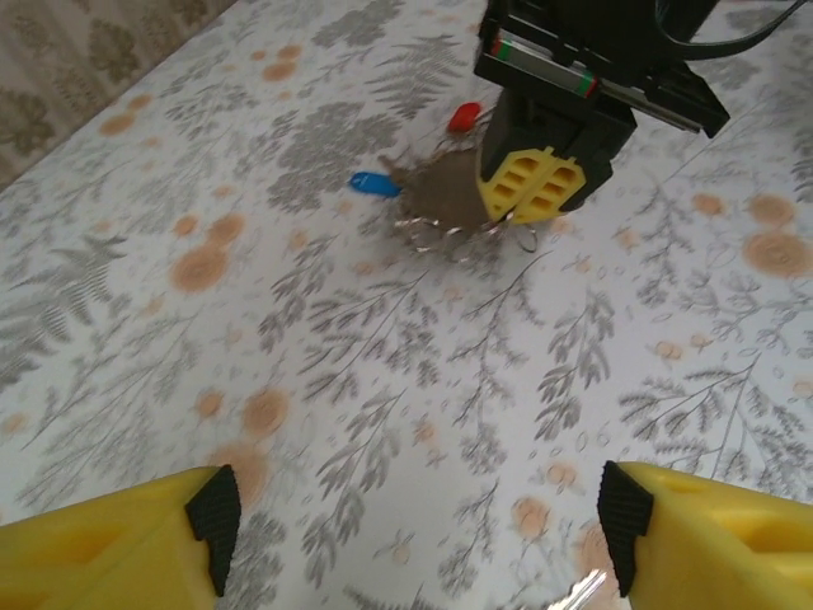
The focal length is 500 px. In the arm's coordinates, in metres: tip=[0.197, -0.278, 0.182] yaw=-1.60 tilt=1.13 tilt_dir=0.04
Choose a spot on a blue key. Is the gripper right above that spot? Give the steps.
Blue key: at (369, 183)
Going straight down, the gripper lands at: (472, 608)
Gap right in the picture: about -0.059 m
Gap up in the picture: about 0.296 m
Picture right, in the arm's axes = (cos(yaw), sin(yaw)) = (cos(-1.60), sin(-1.60)) = (-0.029, -1.000)
Picture up, in the arm's axes = (-sin(yaw), cos(yaw)) = (1.000, -0.029)
Move = gap right * picture right + gap up * picture up = -0.059 * (-0.029, -1.000) + 0.296 * (1.000, -0.029) = (0.298, 0.050) m
Target = tip + move = (0.197, -0.278) + (0.298, 0.050) = (0.495, -0.228) m
Length of the move = sqrt(0.298^2 + 0.050^2) = 0.302 m
Lined up (within 0.02 m)? 0.302 >= 0.02, so no
